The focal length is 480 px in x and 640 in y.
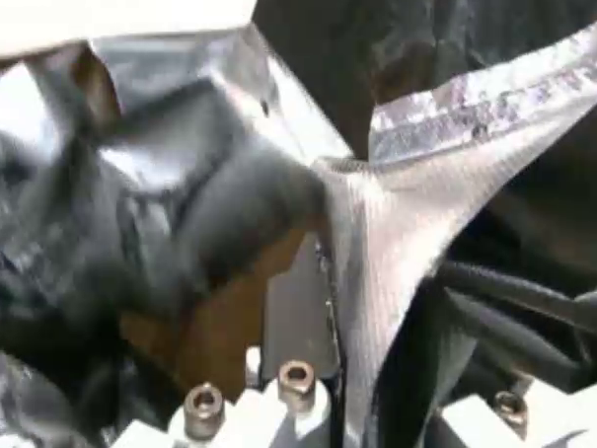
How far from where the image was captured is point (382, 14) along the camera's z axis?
392 millimetres

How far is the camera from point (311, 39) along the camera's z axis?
0.44 meters

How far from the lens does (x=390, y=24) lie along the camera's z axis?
1.272ft

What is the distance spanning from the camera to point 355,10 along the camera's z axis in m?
0.41

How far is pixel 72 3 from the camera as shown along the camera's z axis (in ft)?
2.05

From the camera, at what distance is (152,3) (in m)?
0.56

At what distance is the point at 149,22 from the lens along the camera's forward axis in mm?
571
